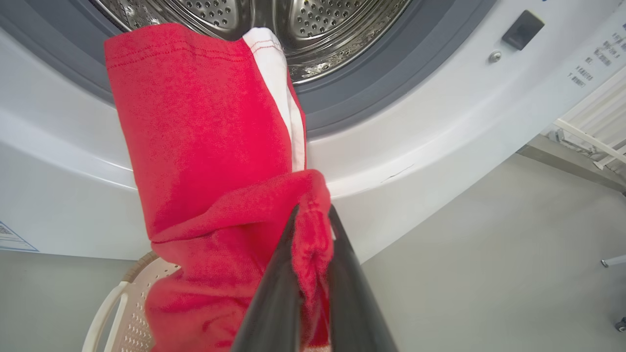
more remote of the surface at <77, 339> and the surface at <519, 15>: The surface at <77, 339>.
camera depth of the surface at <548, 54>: 0.16 m.
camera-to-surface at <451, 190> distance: 0.27 m.
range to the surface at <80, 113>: 0.20 m.
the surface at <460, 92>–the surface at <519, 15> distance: 0.06 m.
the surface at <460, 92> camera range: 0.20 m.
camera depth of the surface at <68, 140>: 0.22 m.
